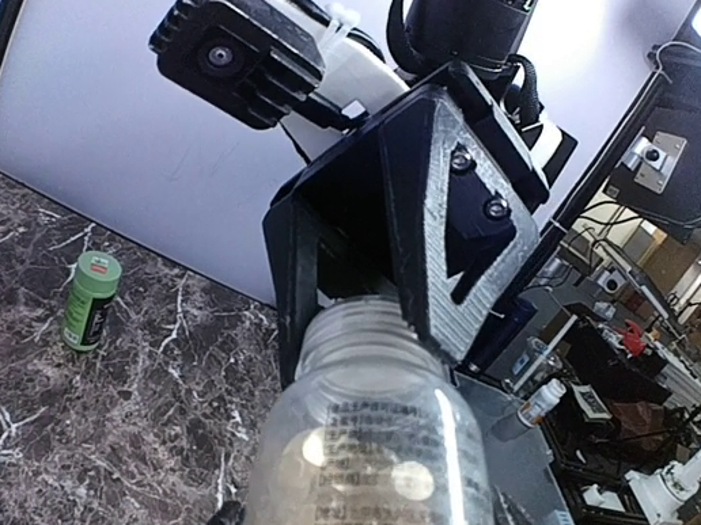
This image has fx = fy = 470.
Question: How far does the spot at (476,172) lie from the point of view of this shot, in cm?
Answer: about 14.1 cm

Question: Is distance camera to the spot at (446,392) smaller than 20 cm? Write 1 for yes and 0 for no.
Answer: 1

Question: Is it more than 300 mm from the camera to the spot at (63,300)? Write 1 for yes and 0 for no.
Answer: 1

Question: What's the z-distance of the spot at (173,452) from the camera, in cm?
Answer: about 42.9 cm

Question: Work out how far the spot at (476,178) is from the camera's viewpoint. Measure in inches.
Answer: about 5.6 in

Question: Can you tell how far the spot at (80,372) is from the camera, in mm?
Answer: about 438 mm

